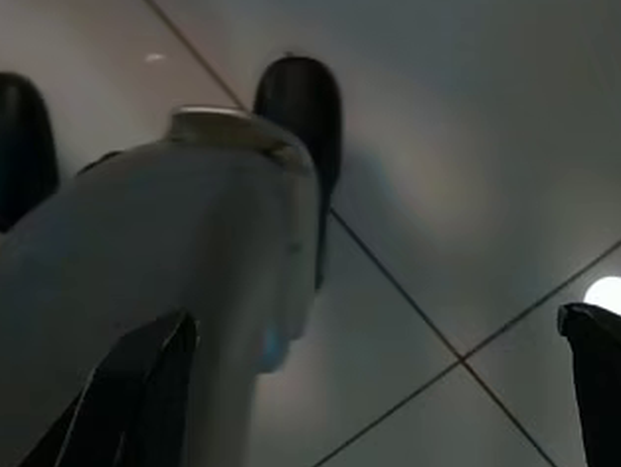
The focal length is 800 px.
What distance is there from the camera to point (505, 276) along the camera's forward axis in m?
0.631

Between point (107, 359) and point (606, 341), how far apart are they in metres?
0.062

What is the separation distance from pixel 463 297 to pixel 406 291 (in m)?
0.045

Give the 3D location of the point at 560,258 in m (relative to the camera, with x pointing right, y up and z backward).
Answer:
(0.194, -0.019, -0.622)

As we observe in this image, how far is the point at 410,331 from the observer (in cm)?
65.5

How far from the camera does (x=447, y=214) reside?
620mm

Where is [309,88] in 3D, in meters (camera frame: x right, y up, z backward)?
(-0.001, 0.110, -0.601)

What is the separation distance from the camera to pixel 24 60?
620 millimetres

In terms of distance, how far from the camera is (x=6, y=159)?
59.7 cm

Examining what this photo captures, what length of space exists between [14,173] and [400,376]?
13.54 inches

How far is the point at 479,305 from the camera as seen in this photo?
2.094 feet

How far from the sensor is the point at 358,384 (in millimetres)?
665

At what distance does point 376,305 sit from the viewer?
25.76 inches

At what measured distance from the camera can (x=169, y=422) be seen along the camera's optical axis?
0.100m

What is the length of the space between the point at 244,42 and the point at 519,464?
40.8cm

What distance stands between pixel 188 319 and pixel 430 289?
0.540 m

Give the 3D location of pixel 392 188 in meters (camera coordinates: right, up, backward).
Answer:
(0.063, 0.035, -0.622)
